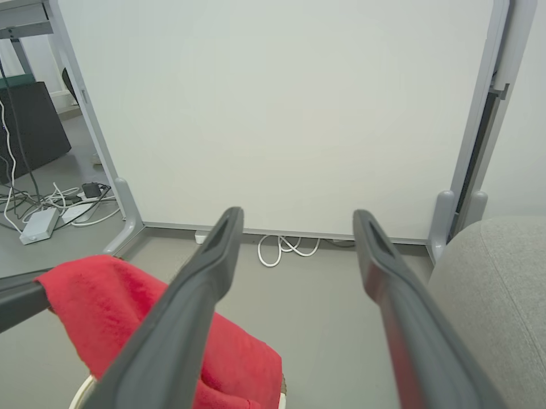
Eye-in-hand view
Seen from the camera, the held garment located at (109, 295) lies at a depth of 16.9 centimeters.
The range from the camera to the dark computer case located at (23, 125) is 165.5 centimeters.
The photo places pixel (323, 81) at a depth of 61.5 centimeters.
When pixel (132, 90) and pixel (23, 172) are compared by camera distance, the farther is pixel (23, 172).
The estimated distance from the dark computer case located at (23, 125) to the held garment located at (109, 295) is 205.4 centimeters.
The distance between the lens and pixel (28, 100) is 166.3 centimeters.
